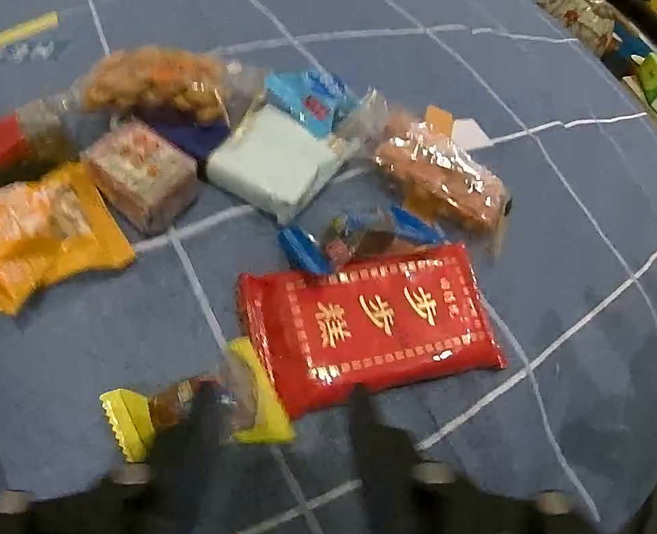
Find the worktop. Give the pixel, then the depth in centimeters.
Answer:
[591, 248], 22.6 centimeters

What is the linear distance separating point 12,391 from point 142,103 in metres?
0.143

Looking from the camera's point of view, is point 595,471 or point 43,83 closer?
point 595,471

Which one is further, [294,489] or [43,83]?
[43,83]

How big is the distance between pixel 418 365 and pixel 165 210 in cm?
12.1

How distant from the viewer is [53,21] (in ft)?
0.795

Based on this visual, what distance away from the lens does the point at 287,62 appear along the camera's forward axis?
0.247 m

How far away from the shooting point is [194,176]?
171mm

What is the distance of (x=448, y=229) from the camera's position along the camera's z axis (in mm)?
205

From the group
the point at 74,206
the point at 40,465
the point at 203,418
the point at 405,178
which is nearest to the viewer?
the point at 203,418

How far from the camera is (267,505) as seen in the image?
133mm

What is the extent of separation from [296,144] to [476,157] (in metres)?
0.115

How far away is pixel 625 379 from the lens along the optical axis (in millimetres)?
188

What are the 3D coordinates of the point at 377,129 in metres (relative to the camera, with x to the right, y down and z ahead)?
(0.026, -0.069, 0.204)

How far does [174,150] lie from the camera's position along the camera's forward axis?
167 mm

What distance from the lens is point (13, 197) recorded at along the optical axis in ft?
0.469

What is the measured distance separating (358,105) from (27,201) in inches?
6.69

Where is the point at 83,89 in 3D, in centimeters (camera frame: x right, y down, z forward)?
(-11.8, -9.0, 16.7)
